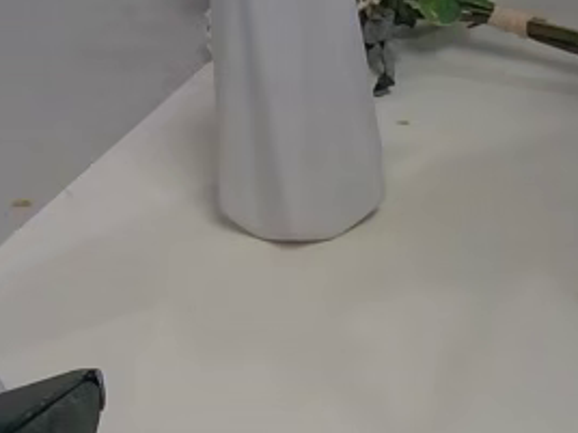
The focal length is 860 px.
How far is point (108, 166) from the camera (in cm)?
41.7
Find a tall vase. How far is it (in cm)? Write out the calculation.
Pixel: (294, 104)
Edge pixels: (215, 50), (361, 42)
Size in the image = sqrt((361 - 215)**2 + (50 - 42)**2) = 146 px
Actual size ~ 5.5 cm
Depth = focal length * actual size / size in the image = 860 * 5.5 / 146 = 32.4 cm
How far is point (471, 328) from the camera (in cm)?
32.3
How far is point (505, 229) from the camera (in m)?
0.359
